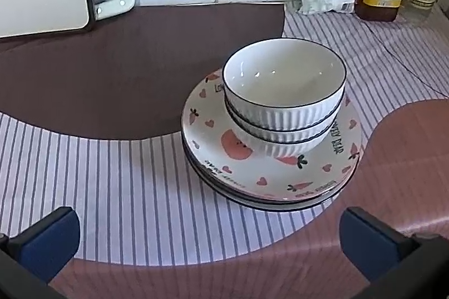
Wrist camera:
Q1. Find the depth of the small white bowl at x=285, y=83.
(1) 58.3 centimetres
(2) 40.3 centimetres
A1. (2)

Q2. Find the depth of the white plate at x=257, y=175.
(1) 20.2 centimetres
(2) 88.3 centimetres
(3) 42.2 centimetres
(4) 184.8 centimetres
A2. (3)

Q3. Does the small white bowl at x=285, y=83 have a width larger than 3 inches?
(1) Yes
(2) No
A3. (1)

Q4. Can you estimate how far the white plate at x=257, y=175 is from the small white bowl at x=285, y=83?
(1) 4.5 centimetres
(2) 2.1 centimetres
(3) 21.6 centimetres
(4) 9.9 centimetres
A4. (4)

